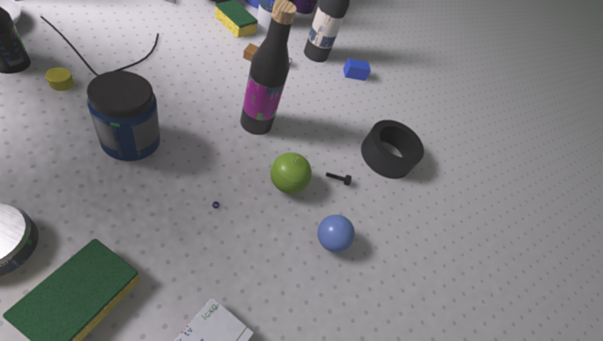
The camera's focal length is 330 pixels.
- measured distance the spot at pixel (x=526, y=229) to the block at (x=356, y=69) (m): 0.484
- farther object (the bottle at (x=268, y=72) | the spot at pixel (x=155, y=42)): spot at pixel (x=155, y=42)
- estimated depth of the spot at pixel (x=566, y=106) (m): 1.003
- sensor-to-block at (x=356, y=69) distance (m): 0.758
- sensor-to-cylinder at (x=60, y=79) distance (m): 0.528
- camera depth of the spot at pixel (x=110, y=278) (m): 0.379
